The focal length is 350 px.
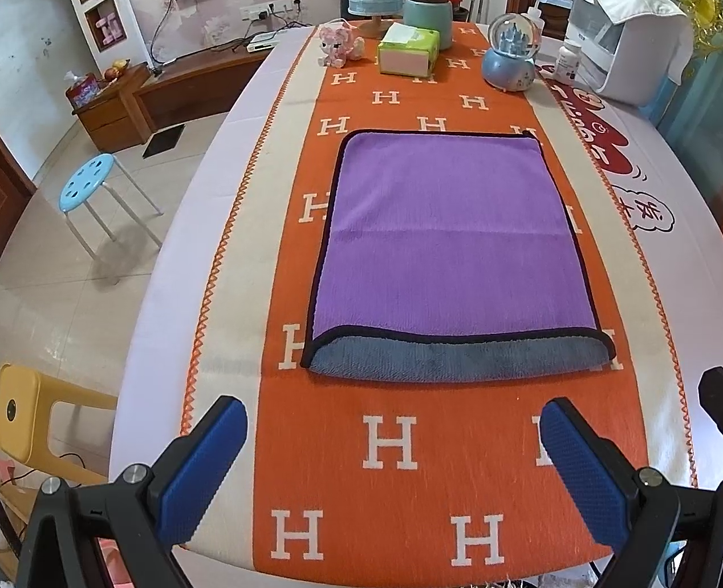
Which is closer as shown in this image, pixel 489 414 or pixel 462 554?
pixel 462 554

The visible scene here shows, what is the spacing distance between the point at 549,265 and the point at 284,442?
1.058ft

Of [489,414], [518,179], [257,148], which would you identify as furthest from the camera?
[257,148]

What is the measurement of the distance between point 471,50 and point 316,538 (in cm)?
91.2

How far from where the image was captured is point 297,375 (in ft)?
1.023

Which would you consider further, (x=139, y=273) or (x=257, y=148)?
(x=139, y=273)

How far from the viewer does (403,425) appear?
28.3 centimetres

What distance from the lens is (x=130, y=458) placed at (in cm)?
27.8

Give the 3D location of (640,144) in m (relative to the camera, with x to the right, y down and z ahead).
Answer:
(0.521, -0.292, 0.465)

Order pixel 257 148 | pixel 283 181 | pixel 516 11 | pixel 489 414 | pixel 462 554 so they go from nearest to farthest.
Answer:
pixel 462 554 < pixel 489 414 < pixel 283 181 < pixel 257 148 < pixel 516 11

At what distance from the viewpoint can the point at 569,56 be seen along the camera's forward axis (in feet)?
1.660

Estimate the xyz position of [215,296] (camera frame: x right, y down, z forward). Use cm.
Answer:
(-16.0, 0.2, 36.2)

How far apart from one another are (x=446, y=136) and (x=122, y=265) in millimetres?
1584

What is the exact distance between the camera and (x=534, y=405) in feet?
0.911

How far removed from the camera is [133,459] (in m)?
0.278

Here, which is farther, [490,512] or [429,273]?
[429,273]

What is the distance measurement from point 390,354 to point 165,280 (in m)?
0.287

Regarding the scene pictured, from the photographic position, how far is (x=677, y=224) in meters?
0.367

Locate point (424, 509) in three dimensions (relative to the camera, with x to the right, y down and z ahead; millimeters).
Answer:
(48, 175, 244)

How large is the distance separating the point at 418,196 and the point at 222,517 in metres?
0.398

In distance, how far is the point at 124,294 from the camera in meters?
1.314

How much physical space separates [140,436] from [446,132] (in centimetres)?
54.2

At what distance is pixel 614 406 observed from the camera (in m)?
0.263
